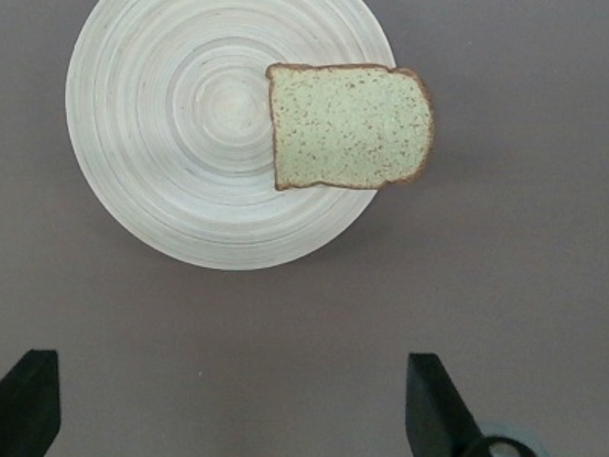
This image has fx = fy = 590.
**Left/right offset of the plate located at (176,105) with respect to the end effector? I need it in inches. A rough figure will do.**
3 inches left

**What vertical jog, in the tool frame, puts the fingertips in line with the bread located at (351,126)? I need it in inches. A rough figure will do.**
2 inches up

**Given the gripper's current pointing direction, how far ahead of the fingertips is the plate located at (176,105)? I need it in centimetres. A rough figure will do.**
39 centimetres

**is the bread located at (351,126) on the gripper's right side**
Yes

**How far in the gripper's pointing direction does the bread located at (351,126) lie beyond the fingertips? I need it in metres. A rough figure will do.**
0.35 metres

